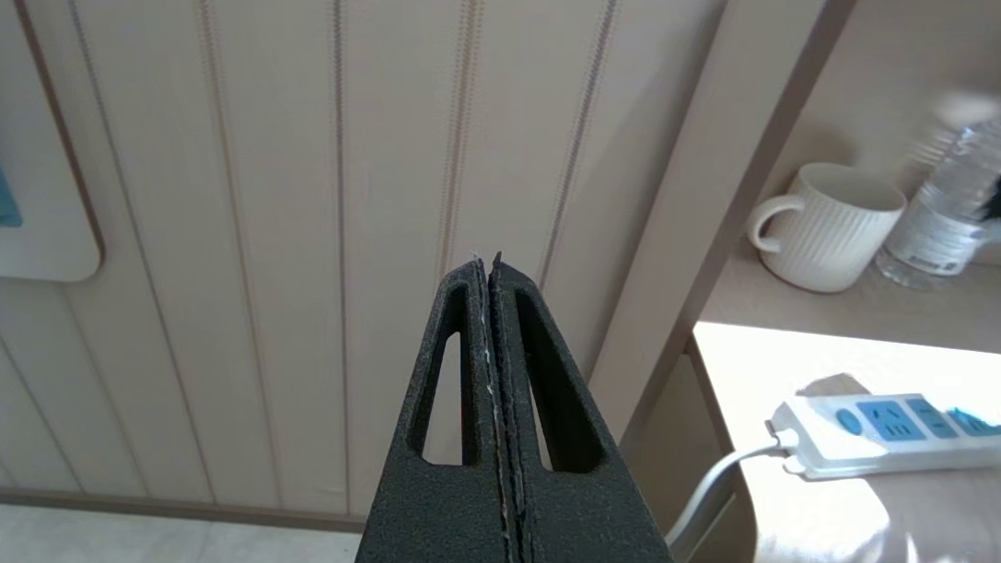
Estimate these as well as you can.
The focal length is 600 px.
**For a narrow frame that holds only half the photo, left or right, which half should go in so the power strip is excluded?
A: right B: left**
B

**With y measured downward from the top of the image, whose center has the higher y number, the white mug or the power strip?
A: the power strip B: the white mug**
A

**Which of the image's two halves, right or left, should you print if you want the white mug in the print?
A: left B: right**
B

